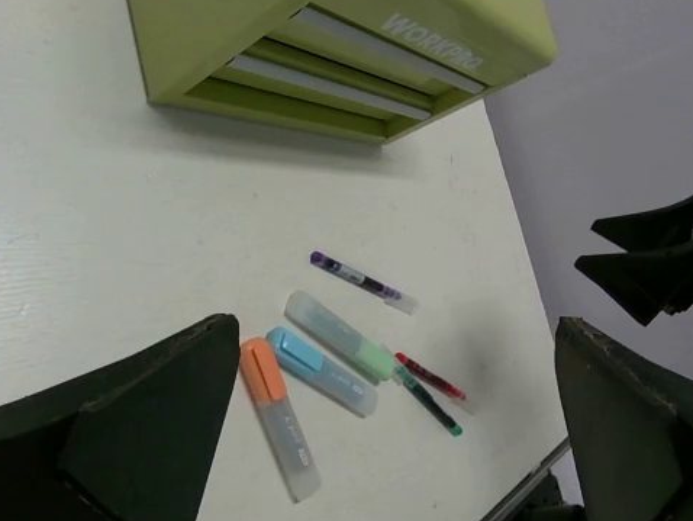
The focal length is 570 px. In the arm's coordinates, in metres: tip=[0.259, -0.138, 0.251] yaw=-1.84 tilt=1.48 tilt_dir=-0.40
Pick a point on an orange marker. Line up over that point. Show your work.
Orange marker: at (258, 363)
Going straight down, the gripper lands at: (2, 445)
Offset right in the picture ≈ 0.128 m
Offset up in the picture ≈ 0.077 m
Picture right, in the arm's axes = (cos(yaw), sin(yaw)) = (cos(-1.84), sin(-1.84)) = (-0.266, -0.964)
Picture up, in the arm's axes = (-sin(yaw), cos(yaw)) = (0.964, -0.266)
Move = offset right × picture right + offset up × picture up = 0.128 × (-0.266, -0.964) + 0.077 × (0.964, -0.266) = (0.040, -0.144) m
Target = tip + move = (0.259, -0.138) + (0.040, -0.144) = (0.299, -0.282) m
Length of the move = √(0.040² + (-0.144)²) = 0.149 m
Lined up before moving (within 0.02 m)? 0.149 ≥ 0.02, so no
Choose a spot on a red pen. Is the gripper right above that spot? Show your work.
Red pen: at (429, 378)
Going straight down, the gripper lands at: (2, 445)
Offset right in the picture ≈ 0.343 m
Offset up in the picture ≈ 0.129 m
Picture right, in the arm's axes = (cos(yaw), sin(yaw)) = (cos(-1.84), sin(-1.84)) = (-0.266, -0.964)
Picture up, in the arm's axes = (-sin(yaw), cos(yaw)) = (0.964, -0.266)
Move = offset right × picture right + offset up × picture up = 0.343 × (-0.266, -0.964) + 0.129 × (0.964, -0.266) = (0.033, -0.365) m
Target = tip + move = (0.259, -0.138) + (0.033, -0.365) = (0.292, -0.503) m
Length of the move = √(0.033² + (-0.365)²) = 0.366 m
Lined up (within 0.02 m)? 0.366 ≥ 0.02, so no
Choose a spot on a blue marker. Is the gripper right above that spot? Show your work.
Blue marker: at (297, 356)
Going straight down, the gripper lands at: (2, 445)
Offset right in the picture ≈ 0.161 m
Offset up in the picture ≈ 0.092 m
Picture right, in the arm's axes = (cos(yaw), sin(yaw)) = (cos(-1.84), sin(-1.84)) = (-0.266, -0.964)
Picture up, in the arm's axes = (-sin(yaw), cos(yaw)) = (0.964, -0.266)
Move = offset right × picture right + offset up × picture up = 0.161 × (-0.266, -0.964) + 0.092 × (0.964, -0.266) = (0.046, -0.180) m
Target = tip + move = (0.259, -0.138) + (0.046, -0.180) = (0.305, -0.318) m
Length of the move = √(0.046² + (-0.180)²) = 0.186 m
Lined up (within 0.02 m)? 0.186 ≥ 0.02, so no
